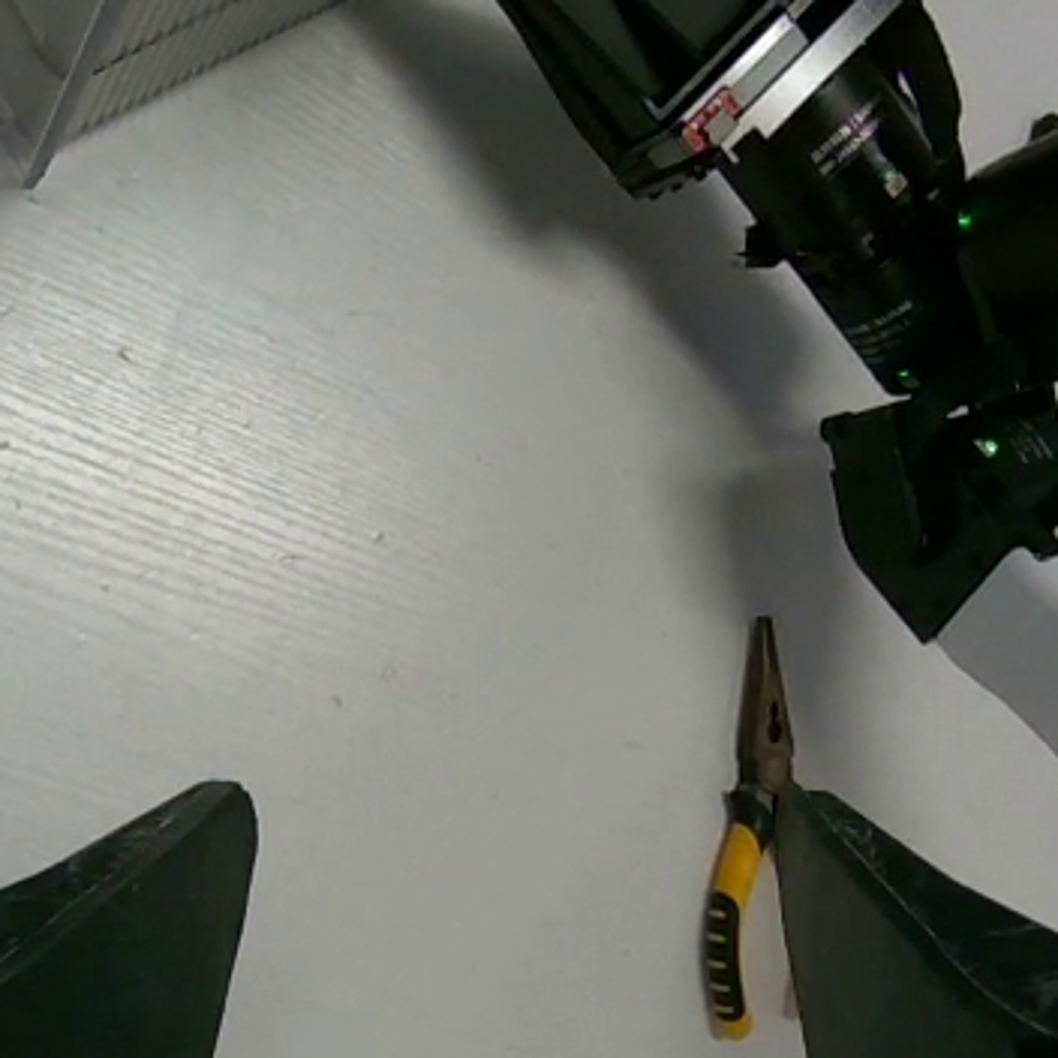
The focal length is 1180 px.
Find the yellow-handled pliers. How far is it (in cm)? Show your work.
Position in the image: (764, 743)
Edges: (719, 1034), (778, 660)
Apparent size = sqrt((778 - 719)^2 + (1034 - 660)^2) = 379 px
Real size ≈ 15.0 cm
Depth = focal length * real size / apparent size = 1180 * 15.0 / 379 = 46.7 cm
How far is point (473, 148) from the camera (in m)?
0.40
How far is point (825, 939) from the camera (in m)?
0.12
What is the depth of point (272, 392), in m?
0.37
